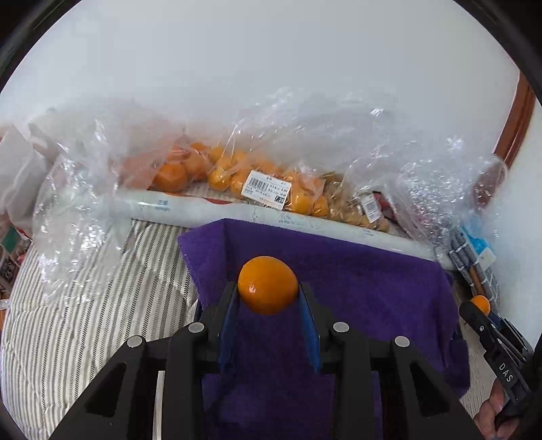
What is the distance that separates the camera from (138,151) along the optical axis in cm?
18.1

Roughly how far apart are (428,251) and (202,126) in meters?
0.400

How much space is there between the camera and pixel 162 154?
208 millimetres

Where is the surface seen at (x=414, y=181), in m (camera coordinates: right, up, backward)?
(0.240, 0.086, -0.271)

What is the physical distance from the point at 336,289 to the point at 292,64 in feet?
1.002

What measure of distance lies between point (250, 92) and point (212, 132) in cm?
8.2

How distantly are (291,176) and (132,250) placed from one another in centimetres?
21.7

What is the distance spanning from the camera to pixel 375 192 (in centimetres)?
28.4

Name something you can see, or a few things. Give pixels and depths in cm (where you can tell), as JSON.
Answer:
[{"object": "white roll", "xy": [237, 212], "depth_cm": 20.9}, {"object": "striped bed", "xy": [68, 322]}, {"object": "purple towel", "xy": [373, 291], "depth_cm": 21.6}]

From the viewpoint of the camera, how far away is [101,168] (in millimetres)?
142

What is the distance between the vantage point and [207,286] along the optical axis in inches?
5.86

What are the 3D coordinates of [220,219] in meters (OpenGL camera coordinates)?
(-0.047, 0.014, -0.200)

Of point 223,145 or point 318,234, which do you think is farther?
point 223,145

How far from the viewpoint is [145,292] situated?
165 millimetres

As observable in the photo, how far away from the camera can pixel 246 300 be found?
10.7 centimetres

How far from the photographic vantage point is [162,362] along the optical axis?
0.200ft

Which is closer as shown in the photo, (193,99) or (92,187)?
(92,187)

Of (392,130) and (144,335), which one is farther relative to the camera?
(392,130)
